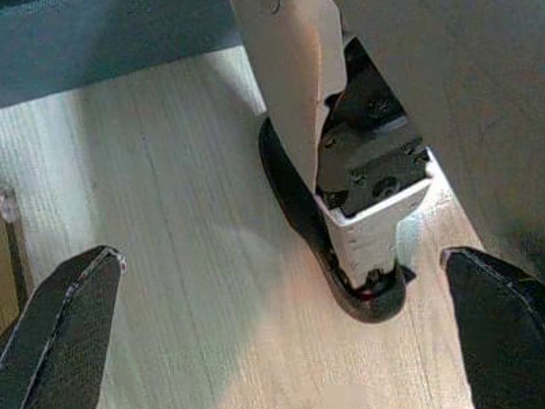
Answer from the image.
what is distance of the wooden floor near 196,333 to the camera
51.7 centimetres.
is the camera less than 72 centimetres away from point 267,163
Return a boolean.
True
what depth is point 11,109 at
53.2 centimetres.
Depth to point 288,305, please.
52.7 centimetres.
How far is point 492,390 from the wooden floor near 196,333?
45.0 centimetres.
Camera distance of point 413,235?
54.1 centimetres.
Of point 492,390 and point 470,197, which has the smaller depth?
Point 492,390.
